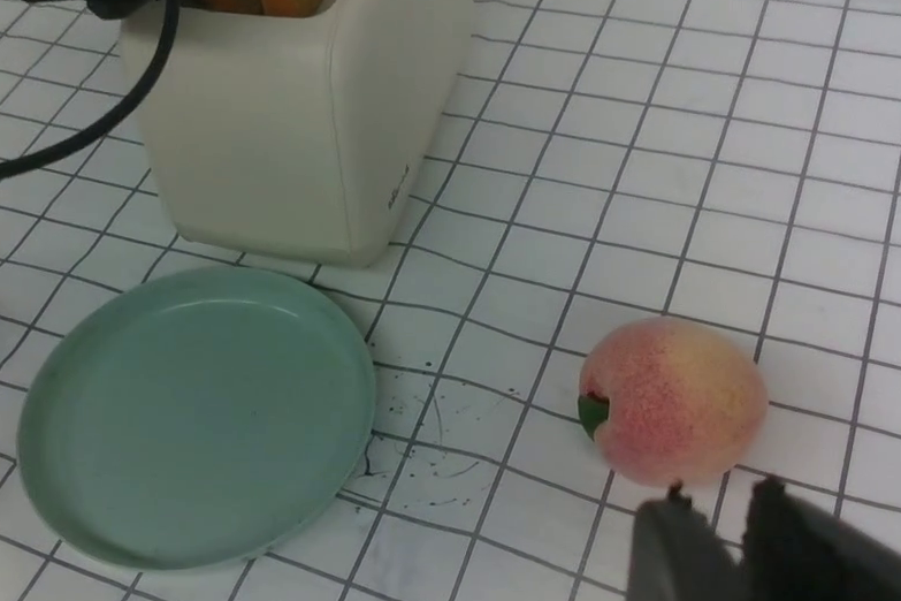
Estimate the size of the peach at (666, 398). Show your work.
True size ≈ 7.7 cm
Opposite edges: (605, 337), (733, 465)
Size in the image = √((733 − 605)² + (465 − 337)²) = 181 px
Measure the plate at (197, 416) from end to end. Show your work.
True size ≈ 18.7 cm
Opposite edges: (17, 459), (374, 379)
Size in the image = √((374 − 17)² + (459 − 379)²) = 366 px
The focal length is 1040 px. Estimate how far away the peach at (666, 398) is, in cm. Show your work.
Distance = focal length × true size / size in the image = 1040 × 7.7 / 181 = 44.2 cm
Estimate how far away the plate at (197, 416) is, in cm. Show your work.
Distance = focal length × true size / size in the image = 1040 × 18.7 / 366 = 53.1 cm
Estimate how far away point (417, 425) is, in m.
0.533
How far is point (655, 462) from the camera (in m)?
0.454
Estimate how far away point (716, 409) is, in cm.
44.1
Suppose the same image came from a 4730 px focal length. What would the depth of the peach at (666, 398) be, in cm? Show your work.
Distance = focal length × true size / size in the image = 4730 × 7.7 / 181 = 201.2 cm
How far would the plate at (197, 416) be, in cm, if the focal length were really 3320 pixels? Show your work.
Distance = focal length × true size / size in the image = 3320 × 18.7 / 366 = 169.6 cm
